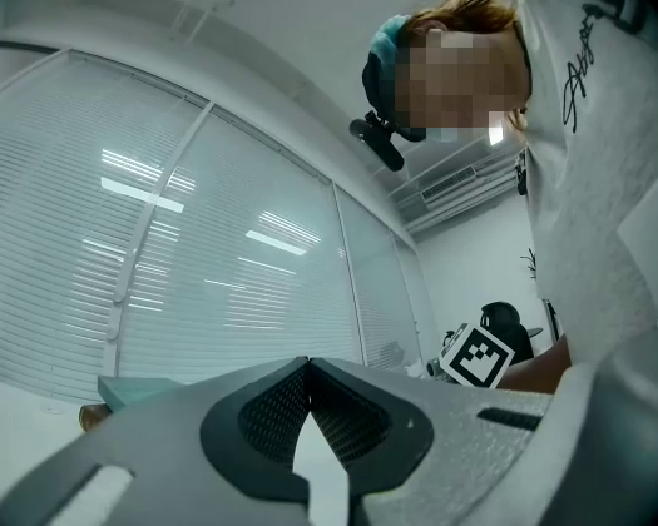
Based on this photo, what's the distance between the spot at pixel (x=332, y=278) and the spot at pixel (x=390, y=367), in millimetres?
770mm.
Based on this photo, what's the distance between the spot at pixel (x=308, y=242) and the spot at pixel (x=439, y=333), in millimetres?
2707mm.
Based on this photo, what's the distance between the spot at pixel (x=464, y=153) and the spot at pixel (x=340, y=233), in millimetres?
2802mm.
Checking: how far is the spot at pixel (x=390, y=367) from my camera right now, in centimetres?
120.9cm.
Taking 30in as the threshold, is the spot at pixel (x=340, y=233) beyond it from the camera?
Yep.
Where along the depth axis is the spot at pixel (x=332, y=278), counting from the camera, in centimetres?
109.6cm.
